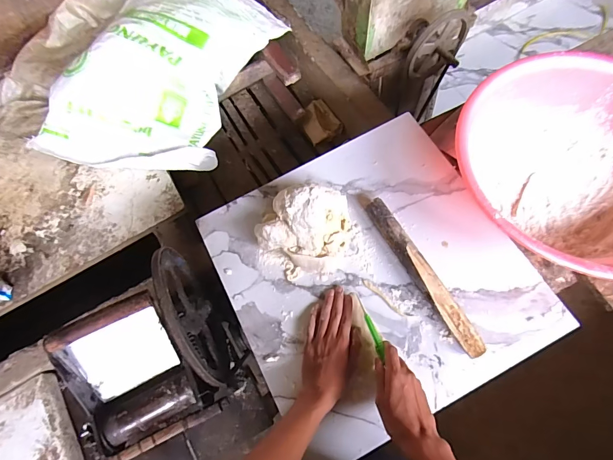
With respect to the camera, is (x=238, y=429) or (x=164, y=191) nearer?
(x=238, y=429)

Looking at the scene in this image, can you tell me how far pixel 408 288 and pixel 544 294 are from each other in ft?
0.74

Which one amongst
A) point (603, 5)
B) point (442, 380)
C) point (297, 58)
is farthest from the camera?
point (603, 5)

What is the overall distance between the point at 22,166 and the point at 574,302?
1905 mm

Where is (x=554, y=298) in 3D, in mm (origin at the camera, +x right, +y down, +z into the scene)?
(415, 114, 599)

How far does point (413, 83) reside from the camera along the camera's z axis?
112.2 centimetres

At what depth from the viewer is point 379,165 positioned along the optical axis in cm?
70.7

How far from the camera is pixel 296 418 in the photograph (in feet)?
1.52

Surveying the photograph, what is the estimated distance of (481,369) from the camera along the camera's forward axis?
569 millimetres

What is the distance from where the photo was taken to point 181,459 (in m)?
0.74

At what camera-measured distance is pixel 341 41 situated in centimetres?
103.9

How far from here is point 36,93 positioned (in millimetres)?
1063

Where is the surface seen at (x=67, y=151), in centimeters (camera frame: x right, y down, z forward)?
(-60.0, -19.7, 89.4)

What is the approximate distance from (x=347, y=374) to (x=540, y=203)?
469mm

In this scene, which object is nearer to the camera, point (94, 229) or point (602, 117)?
point (602, 117)

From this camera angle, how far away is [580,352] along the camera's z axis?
4.354 ft

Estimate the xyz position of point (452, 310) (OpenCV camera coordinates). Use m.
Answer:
(0.237, 0.132, 0.583)

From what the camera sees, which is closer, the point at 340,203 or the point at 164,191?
the point at 340,203

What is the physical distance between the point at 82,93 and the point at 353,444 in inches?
38.49

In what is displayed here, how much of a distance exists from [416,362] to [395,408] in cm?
11.9

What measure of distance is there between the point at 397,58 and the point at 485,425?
1221mm

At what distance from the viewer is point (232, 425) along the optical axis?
0.76 m

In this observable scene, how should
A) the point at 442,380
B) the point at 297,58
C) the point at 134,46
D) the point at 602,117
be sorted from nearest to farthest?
the point at 442,380 < the point at 602,117 < the point at 134,46 < the point at 297,58
